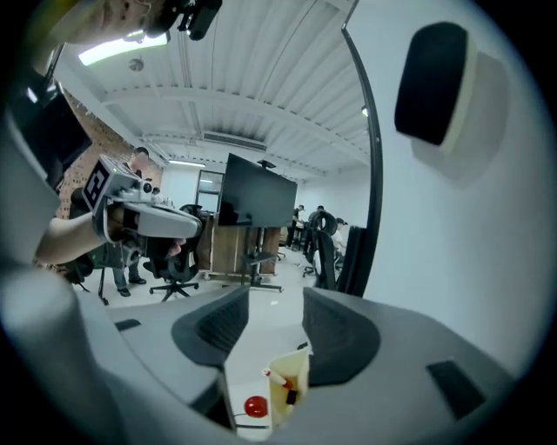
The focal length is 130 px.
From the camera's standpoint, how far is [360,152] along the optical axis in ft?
8.559

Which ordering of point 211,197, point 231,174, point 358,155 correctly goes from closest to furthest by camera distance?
point 231,174
point 358,155
point 211,197

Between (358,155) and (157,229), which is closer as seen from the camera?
(157,229)

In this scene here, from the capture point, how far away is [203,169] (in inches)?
162.66

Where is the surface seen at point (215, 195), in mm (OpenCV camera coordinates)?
(-2236, -960, 4470)

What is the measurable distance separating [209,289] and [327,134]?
3.361 metres

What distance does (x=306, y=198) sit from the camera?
16.707 feet

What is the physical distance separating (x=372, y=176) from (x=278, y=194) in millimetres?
1647

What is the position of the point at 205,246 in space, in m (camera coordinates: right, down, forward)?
(-1.076, 0.377, 1.831)

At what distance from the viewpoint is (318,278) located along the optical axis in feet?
3.127

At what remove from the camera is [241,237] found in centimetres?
194.6

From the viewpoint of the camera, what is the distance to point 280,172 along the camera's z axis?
4399mm

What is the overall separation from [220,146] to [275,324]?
3.393 metres

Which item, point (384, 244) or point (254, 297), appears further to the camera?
point (254, 297)

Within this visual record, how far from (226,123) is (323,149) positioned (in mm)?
2323

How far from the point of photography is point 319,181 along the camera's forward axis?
15.081 ft

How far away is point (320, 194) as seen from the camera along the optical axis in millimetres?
4510
